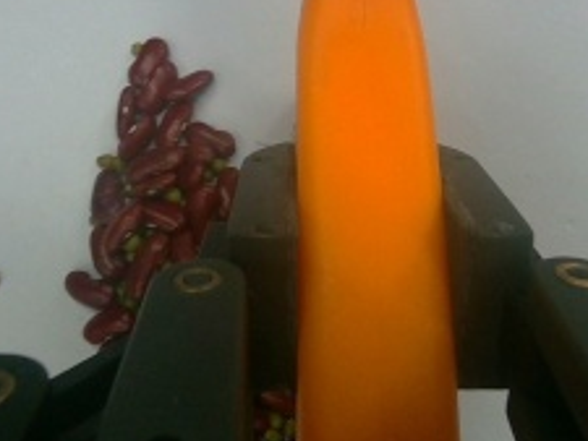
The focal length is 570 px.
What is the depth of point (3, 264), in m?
0.153
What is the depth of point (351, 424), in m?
0.073
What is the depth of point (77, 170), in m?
0.160
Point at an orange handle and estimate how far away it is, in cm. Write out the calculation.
Location: (377, 348)
Edge pixels: (299, 198), (440, 197)
Size in the image = sqrt((440 - 299)**2 + (198 - 197)**2) = 141 px
True size ~ 2.0 cm
Distance from the camera = focal length * true size / size in the image = 570 * 2.0 / 141 = 8.1 cm
